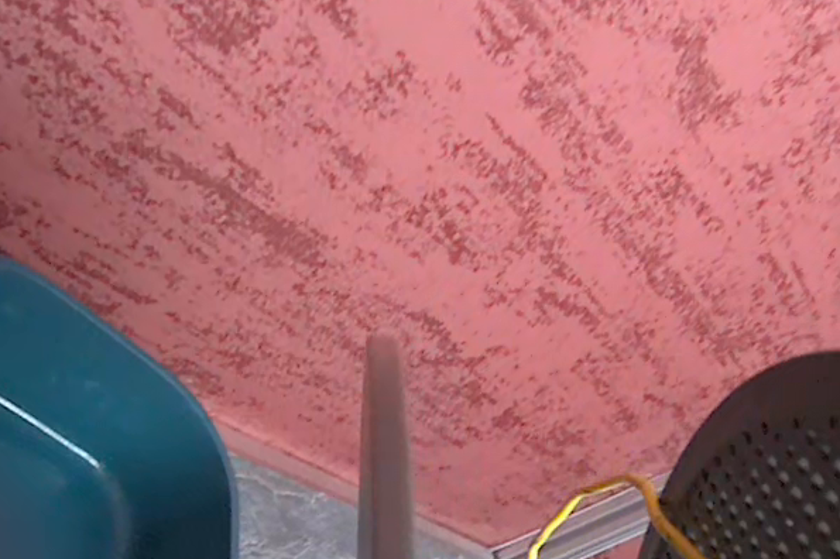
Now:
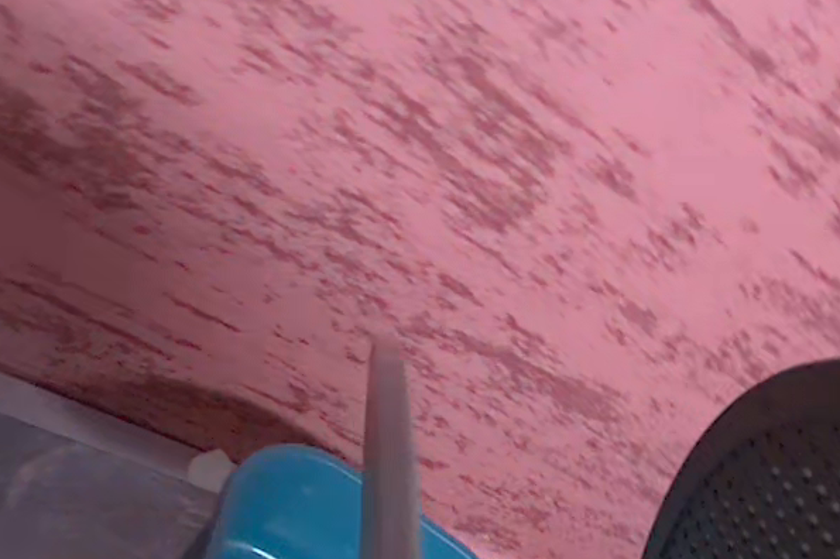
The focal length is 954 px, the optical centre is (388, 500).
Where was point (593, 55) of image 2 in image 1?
out of view
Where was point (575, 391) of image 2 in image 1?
[286, 232]
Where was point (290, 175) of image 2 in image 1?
out of view
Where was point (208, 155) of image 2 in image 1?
out of view
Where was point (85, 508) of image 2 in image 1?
out of view
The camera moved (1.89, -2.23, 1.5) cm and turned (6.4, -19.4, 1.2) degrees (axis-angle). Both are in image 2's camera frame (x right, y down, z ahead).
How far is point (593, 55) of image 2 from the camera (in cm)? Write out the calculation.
Same point in image 1: out of view, so can't triangulate
Estimated depth ≈ 31.4 cm
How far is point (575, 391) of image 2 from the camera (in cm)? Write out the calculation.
Same point in image 1: (286, 232)
Lens distortion: small, but non-square pixels can throw off triangulation
Estimated depth ≈ 45.5 cm
